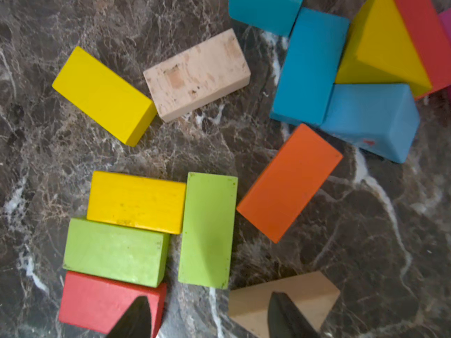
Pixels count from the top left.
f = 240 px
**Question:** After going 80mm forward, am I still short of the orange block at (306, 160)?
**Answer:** no

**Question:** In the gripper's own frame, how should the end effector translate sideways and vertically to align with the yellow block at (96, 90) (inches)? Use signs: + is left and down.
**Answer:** (2.8, -2.6)

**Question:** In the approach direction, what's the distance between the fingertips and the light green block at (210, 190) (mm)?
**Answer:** 56

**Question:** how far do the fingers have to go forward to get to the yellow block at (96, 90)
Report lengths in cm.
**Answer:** 8.8

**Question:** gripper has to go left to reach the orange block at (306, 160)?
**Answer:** no

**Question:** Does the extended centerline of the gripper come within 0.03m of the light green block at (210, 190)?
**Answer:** yes

